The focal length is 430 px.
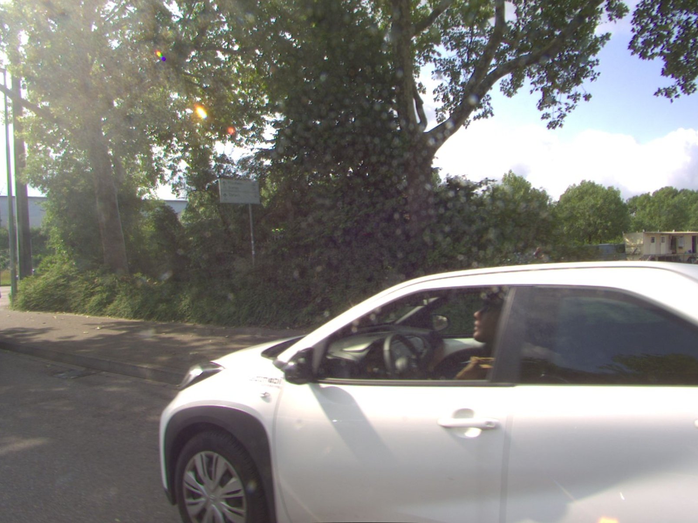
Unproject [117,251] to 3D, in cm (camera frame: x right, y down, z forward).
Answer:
(-814, -34, 1537)

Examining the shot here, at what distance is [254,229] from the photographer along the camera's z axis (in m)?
12.9

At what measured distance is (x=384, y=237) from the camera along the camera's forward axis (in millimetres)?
9450

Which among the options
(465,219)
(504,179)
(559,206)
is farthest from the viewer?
(559,206)

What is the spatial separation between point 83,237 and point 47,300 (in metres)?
2.96

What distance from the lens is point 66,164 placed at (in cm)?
1491

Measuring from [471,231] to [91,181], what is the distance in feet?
55.9

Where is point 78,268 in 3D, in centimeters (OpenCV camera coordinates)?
(-929, 23, 1504)

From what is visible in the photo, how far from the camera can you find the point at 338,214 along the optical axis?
9024mm

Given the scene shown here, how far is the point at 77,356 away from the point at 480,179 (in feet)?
25.7

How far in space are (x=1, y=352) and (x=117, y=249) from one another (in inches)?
284

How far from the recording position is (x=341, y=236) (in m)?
9.41

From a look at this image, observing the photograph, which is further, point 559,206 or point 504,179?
point 559,206

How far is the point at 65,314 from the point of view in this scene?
1318 centimetres

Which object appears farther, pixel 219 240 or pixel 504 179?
pixel 504 179

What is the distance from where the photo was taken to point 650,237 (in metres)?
45.8

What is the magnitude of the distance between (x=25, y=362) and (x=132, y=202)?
12.5 m

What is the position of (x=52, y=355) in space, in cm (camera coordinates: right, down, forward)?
(-540, 165, 796)

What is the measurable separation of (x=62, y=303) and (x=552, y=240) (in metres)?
15.1

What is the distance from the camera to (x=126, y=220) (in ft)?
62.4

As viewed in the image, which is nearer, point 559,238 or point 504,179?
point 559,238

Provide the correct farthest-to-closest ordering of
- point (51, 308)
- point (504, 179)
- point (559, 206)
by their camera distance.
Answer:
point (559, 206)
point (504, 179)
point (51, 308)

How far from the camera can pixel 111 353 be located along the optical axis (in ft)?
24.2
